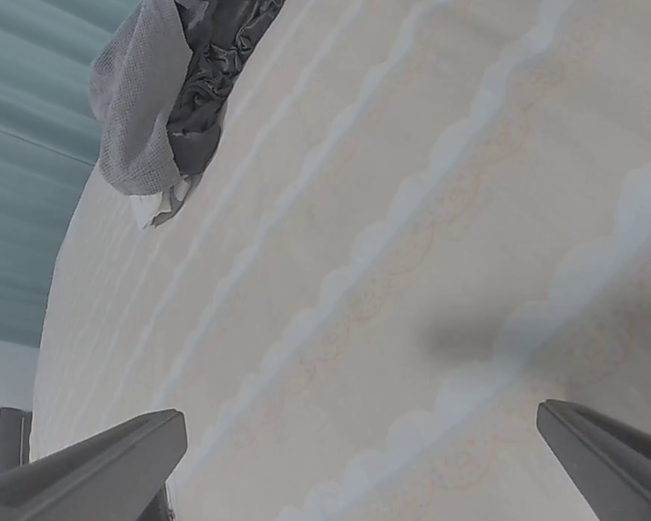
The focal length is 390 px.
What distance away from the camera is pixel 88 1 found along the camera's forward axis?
3.674 ft

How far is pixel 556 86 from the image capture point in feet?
0.391

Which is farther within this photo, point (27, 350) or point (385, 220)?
point (27, 350)

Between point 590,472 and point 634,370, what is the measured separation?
1.49 inches

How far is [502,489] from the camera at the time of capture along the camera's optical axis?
10.5 cm

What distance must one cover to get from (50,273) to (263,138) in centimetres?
230.9

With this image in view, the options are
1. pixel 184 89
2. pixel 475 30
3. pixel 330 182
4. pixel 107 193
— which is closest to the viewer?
pixel 475 30

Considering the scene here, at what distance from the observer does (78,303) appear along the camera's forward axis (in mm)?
770

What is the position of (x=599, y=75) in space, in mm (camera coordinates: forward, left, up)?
(106, -95, 63)

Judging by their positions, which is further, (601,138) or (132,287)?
(132,287)

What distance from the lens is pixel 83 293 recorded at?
0.733 meters

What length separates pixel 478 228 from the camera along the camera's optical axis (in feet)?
0.441

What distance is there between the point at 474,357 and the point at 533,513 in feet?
0.174

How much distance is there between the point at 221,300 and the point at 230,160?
0.122m

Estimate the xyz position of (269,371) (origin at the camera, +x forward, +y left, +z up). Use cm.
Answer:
(20.9, 3.0, -6.1)

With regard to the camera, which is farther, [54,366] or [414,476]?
[54,366]

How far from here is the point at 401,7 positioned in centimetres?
19.8

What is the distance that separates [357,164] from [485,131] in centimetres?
7.1

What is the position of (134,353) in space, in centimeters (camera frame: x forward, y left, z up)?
(39.0, 20.3, -10.0)

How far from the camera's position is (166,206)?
37.9 centimetres

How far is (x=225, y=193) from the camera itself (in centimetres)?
30.8

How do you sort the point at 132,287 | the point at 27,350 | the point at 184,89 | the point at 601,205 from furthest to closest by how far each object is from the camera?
the point at 27,350, the point at 132,287, the point at 184,89, the point at 601,205

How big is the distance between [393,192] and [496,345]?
0.082 m
